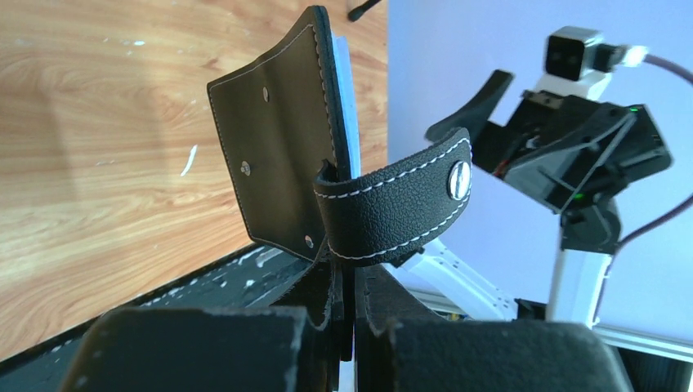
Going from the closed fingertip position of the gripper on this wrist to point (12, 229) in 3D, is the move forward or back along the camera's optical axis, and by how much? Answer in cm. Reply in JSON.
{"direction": "forward", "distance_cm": 7.5}

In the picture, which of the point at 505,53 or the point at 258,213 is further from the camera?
the point at 505,53

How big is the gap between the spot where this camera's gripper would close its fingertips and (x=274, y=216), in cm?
5.1

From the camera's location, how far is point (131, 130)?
287mm

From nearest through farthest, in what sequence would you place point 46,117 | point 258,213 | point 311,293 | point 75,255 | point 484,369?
point 484,369, point 311,293, point 258,213, point 46,117, point 75,255

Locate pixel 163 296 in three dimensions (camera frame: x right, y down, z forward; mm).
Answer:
(-177, 91, 327)

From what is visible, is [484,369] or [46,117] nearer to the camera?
[484,369]

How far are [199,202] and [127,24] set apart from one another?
0.16 metres

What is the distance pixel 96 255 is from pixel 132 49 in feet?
0.54

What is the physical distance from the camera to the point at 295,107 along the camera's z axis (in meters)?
0.12

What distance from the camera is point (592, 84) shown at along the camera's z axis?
332mm

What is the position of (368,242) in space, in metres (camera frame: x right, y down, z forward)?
(0.004, 0.011, 0.090)

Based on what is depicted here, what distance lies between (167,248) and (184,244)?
0.059 ft

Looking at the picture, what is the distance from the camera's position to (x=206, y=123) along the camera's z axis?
0.35 metres

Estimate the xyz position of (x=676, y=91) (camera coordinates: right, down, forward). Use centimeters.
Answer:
(56.9, -18.9, 61.5)

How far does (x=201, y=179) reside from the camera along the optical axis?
0.35m

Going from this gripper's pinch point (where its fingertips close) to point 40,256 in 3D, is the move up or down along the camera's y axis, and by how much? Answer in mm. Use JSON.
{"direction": "down", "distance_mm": 21}

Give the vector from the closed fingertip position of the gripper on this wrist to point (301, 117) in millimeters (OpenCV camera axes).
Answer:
(-16, -45, -30)

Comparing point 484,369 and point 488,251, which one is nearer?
point 484,369

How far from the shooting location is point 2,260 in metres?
0.22

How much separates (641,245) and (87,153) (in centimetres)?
88.3

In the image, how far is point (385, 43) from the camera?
0.76 m

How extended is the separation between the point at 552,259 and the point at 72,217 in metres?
0.83

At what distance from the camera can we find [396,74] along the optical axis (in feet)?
2.68

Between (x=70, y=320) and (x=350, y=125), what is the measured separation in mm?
283

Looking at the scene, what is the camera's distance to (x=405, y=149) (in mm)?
851

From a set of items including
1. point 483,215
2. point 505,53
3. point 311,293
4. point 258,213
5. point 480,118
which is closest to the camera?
point 311,293
